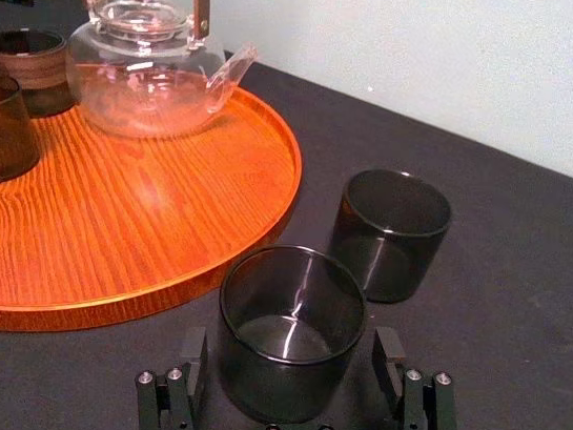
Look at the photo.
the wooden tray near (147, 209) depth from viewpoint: 29.8 centimetres.
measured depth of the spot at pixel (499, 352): 24.3 centimetres.
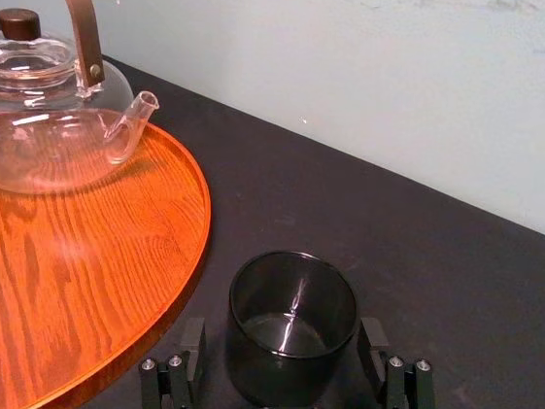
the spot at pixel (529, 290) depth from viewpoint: 29.6 centimetres.
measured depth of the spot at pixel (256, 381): 18.8 centimetres.
